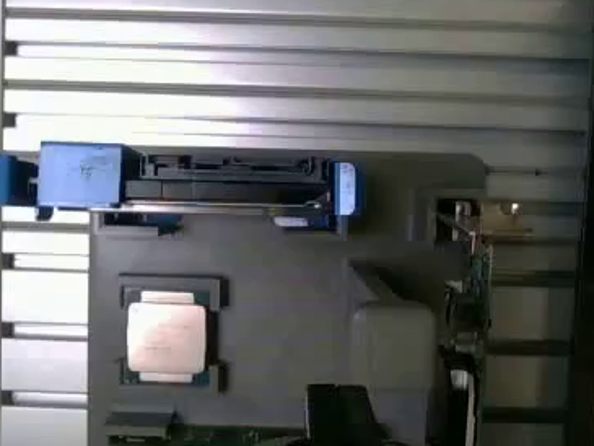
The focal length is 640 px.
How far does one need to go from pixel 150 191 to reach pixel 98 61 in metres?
0.188

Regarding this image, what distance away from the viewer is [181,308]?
340 mm

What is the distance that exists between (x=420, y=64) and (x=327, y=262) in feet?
0.399

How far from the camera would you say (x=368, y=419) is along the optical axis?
13.2 cm

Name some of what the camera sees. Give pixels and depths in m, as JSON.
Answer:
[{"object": "ram", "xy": [204, 435], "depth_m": 0.352}, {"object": "blue bracket", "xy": [174, 179], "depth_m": 0.203}]

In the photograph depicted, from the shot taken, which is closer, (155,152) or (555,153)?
(155,152)

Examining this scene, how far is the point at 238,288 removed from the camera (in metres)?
0.354

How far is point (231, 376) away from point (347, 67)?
0.184 meters

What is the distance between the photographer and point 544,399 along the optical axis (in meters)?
0.366

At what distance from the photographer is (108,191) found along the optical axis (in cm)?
19.7

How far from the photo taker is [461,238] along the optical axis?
291mm

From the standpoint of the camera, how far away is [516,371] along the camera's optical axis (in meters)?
0.365

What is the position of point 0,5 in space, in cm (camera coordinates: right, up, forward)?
(-16.8, 12.3, 35.8)

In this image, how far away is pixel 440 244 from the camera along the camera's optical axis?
1.154 ft

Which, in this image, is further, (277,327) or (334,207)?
(277,327)

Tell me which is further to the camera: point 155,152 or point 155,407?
point 155,407

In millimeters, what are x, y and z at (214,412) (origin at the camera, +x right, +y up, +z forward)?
(-46, -106, 357)

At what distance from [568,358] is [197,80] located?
10.31 inches
